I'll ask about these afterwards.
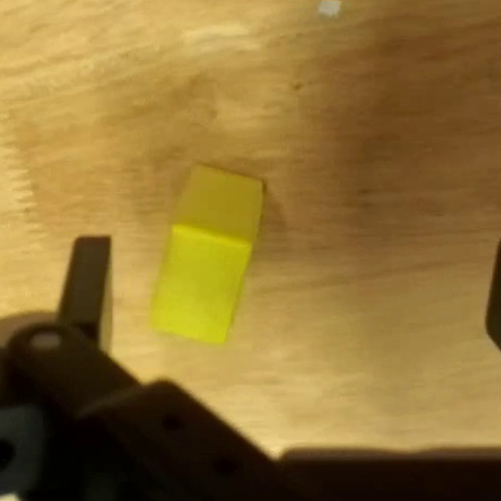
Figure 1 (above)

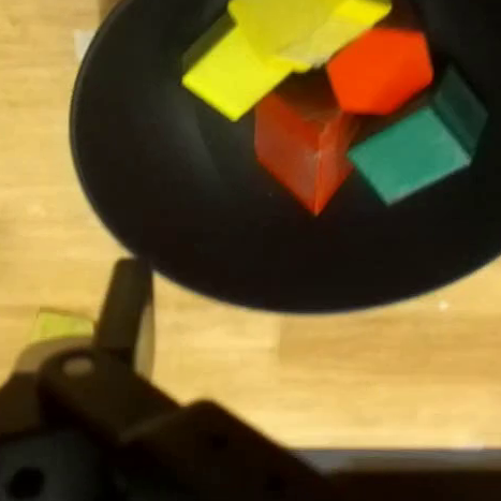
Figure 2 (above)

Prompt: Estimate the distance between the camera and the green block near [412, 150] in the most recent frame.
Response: 288mm

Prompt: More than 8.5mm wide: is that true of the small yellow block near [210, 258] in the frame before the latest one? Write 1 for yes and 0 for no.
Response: 1

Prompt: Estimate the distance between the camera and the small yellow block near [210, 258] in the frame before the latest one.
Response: 178mm

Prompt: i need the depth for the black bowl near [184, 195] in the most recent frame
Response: 320mm

